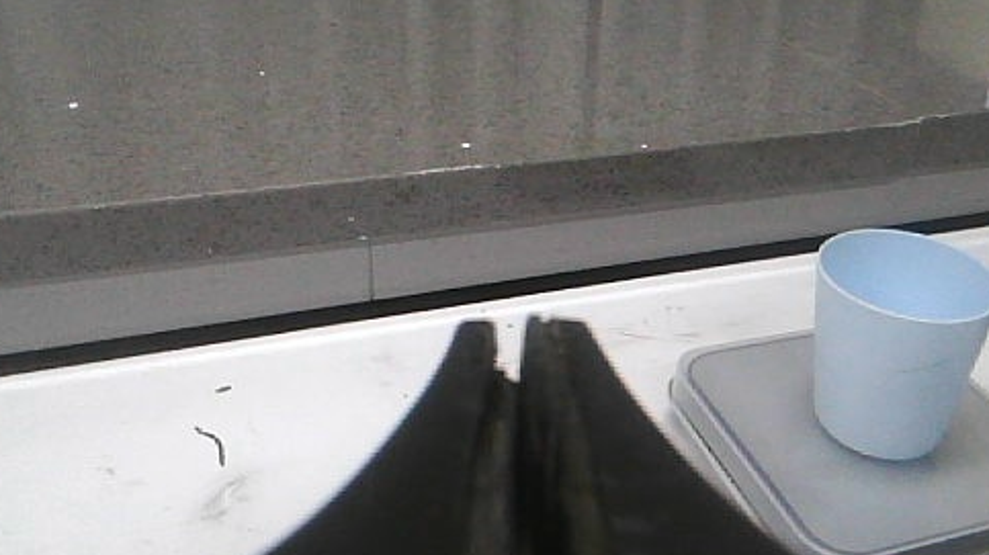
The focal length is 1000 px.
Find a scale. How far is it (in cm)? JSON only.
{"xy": [973, 541], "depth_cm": 42.2}
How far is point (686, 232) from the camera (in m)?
0.67
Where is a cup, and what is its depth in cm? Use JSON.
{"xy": [891, 353], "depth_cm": 41.8}
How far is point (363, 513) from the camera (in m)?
0.08
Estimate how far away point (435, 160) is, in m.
0.59
